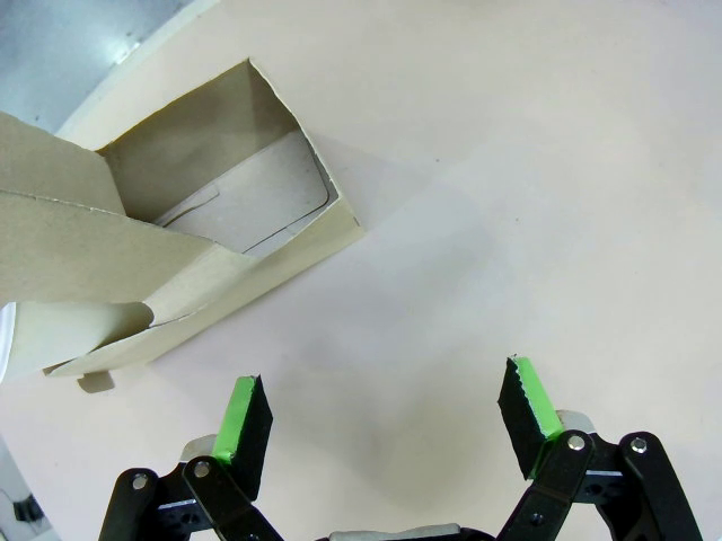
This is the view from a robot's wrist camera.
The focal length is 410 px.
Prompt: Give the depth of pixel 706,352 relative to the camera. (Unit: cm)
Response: around 20.5 centimetres

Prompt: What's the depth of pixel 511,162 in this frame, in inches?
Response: around 9.1 inches

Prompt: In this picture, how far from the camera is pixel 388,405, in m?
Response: around 0.234 metres

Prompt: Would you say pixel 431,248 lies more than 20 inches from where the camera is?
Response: no

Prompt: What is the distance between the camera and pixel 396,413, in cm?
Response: around 23.3 centimetres

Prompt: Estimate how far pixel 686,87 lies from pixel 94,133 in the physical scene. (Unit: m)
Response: around 0.476 metres

